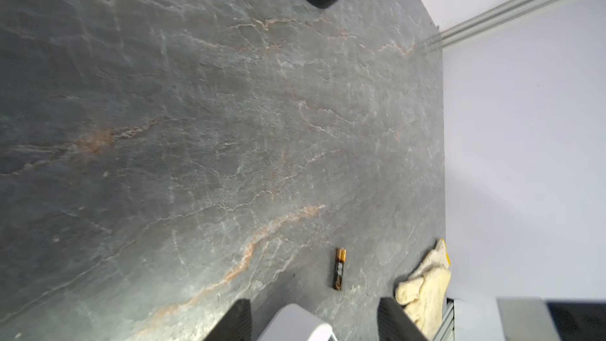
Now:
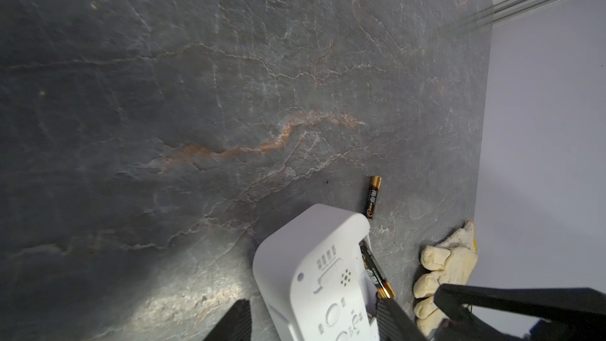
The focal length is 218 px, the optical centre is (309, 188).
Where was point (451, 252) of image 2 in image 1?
[424, 279]
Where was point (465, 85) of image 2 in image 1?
[421, 120]
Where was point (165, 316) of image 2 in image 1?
out of view
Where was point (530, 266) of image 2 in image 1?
[499, 271]
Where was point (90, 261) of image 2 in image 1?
out of view
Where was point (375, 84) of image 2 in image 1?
[330, 166]
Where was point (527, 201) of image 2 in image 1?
[489, 212]
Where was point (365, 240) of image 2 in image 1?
[330, 340]
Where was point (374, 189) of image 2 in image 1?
[340, 261]
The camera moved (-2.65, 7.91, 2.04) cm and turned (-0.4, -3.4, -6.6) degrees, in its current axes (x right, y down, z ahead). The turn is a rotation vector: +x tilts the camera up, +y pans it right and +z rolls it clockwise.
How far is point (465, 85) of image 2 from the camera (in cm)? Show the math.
Match in image 1: (421, 120)
Lens distortion: small, but non-square pixels can throw off triangulation
Estimated depth ≈ 42.5 cm
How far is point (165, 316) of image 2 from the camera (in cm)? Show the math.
Match in image 1: out of view, so can't triangulate
Estimated depth ≈ 11.5 cm
